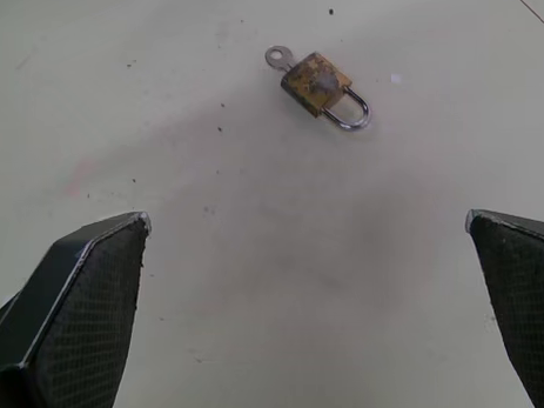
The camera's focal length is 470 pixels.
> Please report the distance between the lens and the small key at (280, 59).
21.7 cm
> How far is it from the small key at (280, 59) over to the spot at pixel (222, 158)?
5.9 cm
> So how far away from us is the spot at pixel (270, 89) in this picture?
21.0 cm
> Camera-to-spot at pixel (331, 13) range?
23.1 cm
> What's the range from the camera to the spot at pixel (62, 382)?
6.2 cm
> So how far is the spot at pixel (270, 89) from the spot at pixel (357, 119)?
4.1 cm
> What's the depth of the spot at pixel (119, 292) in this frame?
8.4 cm
